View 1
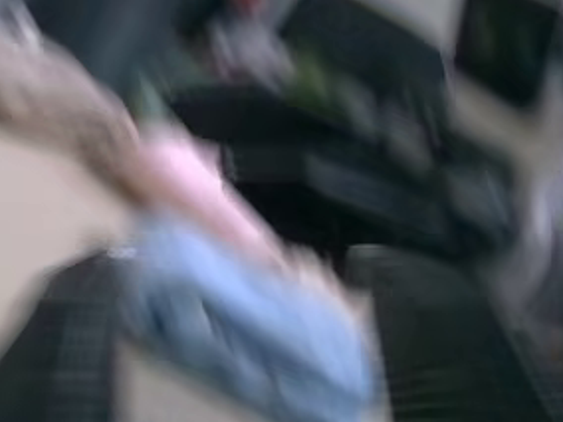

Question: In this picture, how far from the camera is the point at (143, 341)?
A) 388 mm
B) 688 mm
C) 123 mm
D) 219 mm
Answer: A

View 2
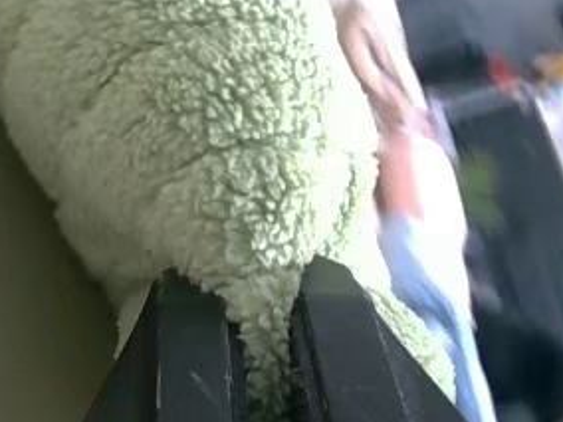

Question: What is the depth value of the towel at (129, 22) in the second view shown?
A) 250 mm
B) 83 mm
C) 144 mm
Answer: B

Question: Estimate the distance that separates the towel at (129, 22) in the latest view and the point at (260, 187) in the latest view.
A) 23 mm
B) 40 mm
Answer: A

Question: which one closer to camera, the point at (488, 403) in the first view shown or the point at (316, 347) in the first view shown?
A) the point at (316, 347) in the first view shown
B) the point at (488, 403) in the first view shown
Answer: B

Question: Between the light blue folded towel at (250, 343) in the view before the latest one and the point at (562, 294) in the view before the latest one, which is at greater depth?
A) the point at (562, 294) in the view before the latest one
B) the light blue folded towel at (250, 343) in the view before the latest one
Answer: B

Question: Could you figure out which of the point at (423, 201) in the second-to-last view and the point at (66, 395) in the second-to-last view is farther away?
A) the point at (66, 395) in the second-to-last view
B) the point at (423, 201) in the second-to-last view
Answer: B

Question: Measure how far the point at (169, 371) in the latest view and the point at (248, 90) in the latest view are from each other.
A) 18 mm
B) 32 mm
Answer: B

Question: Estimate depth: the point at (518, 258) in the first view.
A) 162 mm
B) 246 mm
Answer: B

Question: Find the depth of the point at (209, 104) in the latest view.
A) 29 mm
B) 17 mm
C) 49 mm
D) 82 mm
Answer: D

